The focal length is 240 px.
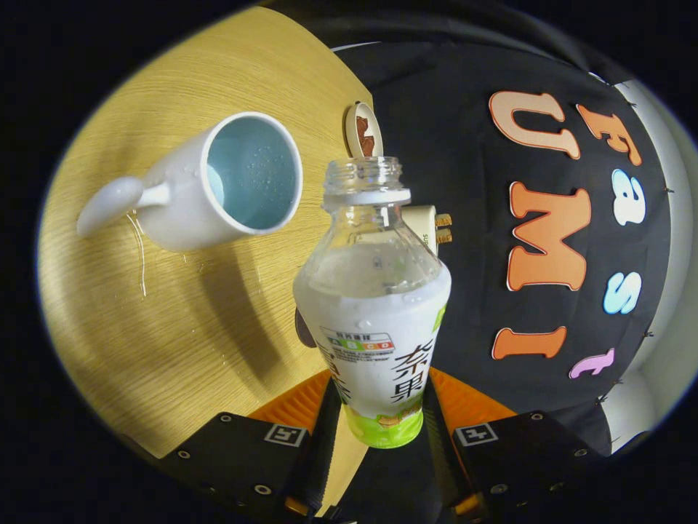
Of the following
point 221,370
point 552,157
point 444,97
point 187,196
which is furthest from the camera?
point 444,97

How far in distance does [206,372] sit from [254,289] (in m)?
0.130

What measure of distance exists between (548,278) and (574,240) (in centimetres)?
16.9

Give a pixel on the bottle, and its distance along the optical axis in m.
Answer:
[376,305], 0.069 m

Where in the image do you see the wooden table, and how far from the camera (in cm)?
(202, 350), 19.5 cm

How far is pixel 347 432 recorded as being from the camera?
406mm

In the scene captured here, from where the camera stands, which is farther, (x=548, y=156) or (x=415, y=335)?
(x=548, y=156)

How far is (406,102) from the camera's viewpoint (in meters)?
0.614

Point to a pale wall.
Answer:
[682,255]

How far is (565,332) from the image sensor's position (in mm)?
527

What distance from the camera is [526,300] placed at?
57.5cm

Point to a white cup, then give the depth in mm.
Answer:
[223,186], 215 mm

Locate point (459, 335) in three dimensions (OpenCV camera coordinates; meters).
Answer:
(0.357, 0.278, 0.684)

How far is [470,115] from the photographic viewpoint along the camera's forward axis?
54.2 centimetres

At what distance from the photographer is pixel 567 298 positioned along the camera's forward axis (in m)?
0.514

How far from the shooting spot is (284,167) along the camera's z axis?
0.189 metres

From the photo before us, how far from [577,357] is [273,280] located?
1.054 metres

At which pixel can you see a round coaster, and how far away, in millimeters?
[363, 130], 520 millimeters

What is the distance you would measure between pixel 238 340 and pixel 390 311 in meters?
0.241

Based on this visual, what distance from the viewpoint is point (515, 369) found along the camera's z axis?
2.028ft

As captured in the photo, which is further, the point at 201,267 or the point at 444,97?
the point at 444,97

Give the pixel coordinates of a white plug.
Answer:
(428, 225)

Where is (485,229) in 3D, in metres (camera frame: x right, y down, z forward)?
(0.385, -0.111, 0.596)
